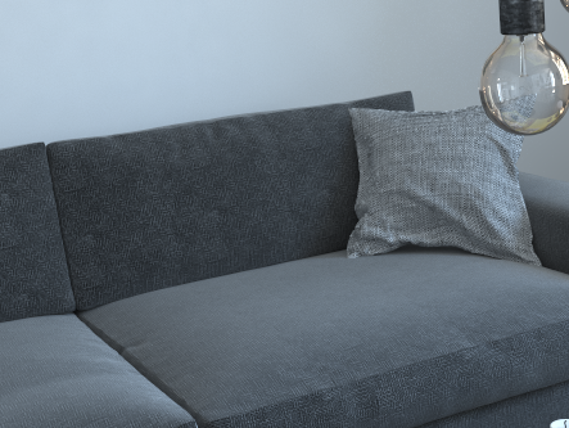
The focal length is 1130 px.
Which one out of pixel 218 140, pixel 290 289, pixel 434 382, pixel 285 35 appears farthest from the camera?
pixel 285 35

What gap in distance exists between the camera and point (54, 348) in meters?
2.20

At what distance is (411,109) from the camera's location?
9.40 ft

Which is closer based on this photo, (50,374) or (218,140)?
(50,374)

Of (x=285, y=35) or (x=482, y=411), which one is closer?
(x=482, y=411)

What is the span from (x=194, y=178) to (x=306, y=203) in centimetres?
28

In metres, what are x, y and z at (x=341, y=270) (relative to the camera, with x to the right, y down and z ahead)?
(0.13, 0.13, 2.53)

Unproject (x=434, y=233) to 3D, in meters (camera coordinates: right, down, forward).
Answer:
(0.35, 0.04, 2.60)

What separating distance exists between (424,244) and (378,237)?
11cm

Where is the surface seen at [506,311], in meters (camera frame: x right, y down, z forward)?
(0.43, 0.19, 2.16)

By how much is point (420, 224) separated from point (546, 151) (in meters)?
1.10

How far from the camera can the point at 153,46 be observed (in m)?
2.93

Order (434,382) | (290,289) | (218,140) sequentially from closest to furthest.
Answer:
1. (434,382)
2. (290,289)
3. (218,140)

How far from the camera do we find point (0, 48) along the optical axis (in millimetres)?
2767

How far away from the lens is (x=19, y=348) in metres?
2.20

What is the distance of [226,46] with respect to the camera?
301 cm

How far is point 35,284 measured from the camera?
2448 millimetres

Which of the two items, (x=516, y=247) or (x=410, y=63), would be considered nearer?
(x=516, y=247)

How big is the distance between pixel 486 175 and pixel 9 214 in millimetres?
1045

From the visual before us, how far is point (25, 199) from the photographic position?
2.46 metres

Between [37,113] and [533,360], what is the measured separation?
1.40 metres

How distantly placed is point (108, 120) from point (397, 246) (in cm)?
82

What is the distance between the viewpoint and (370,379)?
77.8 inches
